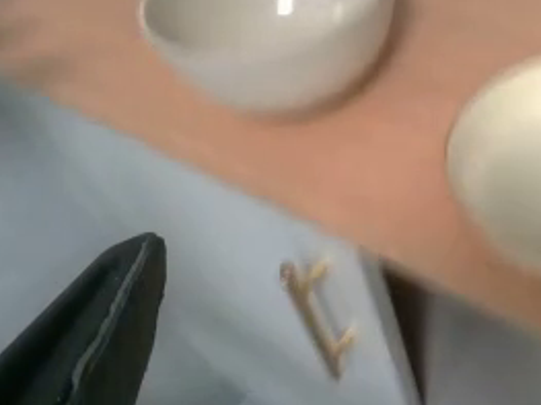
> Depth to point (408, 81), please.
~15.5 inches.
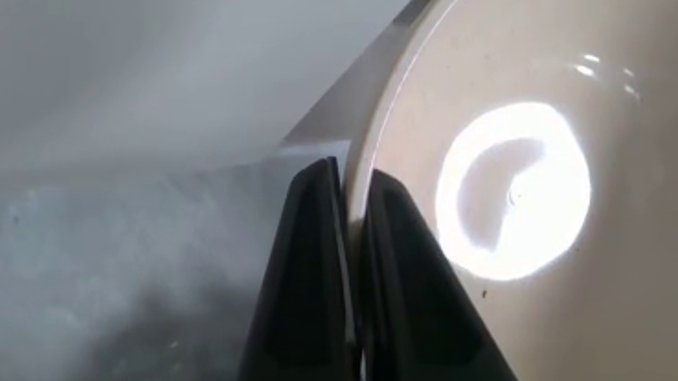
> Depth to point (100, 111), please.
~17.0 inches.
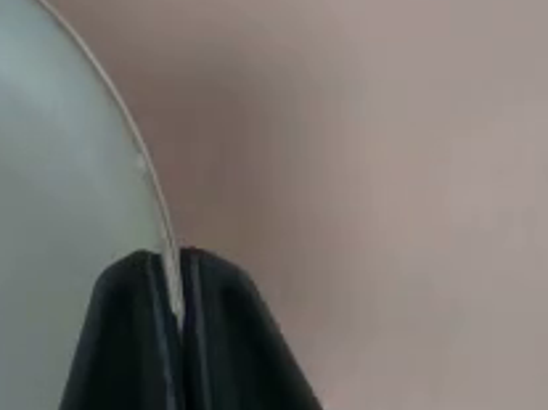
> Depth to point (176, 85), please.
~7.5 inches.
